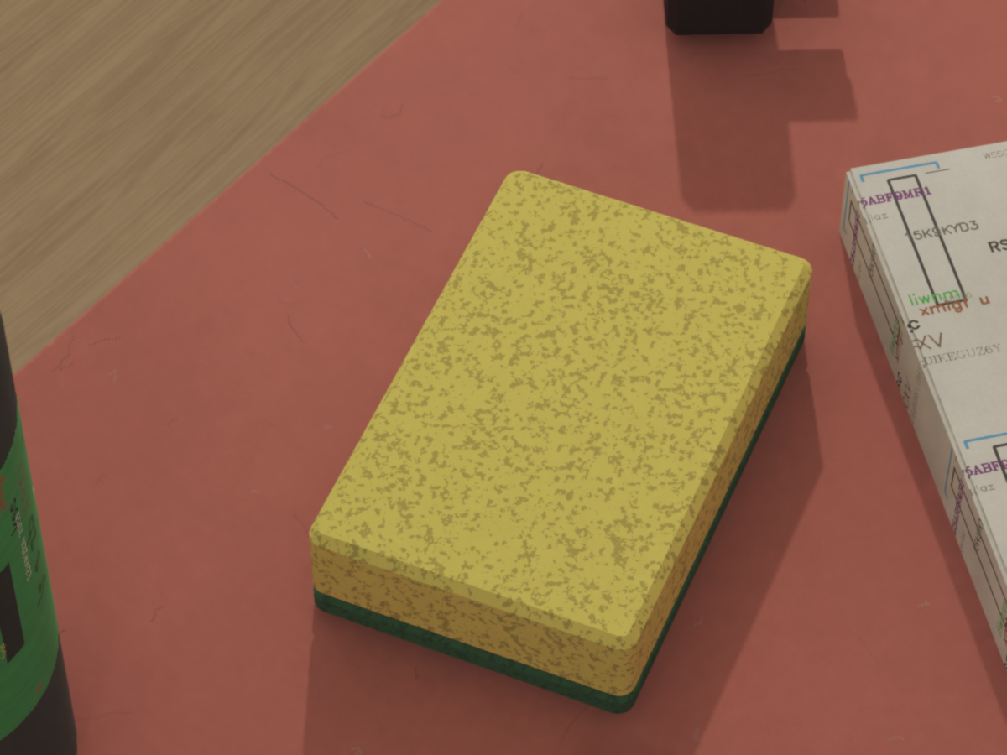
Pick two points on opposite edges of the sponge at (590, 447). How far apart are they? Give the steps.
Physical size ≈ 7.8 cm
Opposite edges: (404, 360), (724, 510)
Size in the image = √((724 - 404)² + (510 - 360)²) = 353 px
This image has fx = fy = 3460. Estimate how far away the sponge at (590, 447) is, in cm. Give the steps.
Depth = focal length × physical size / size in the image = 3460 × 7.8 / 353 = 76.5 cm
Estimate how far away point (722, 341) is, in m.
0.77
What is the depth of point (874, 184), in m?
0.80
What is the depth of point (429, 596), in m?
0.73
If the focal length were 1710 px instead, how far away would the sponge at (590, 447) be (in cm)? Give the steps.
Depth = focal length × physical size / size in the image = 1710 × 7.8 / 353 = 37.8 cm
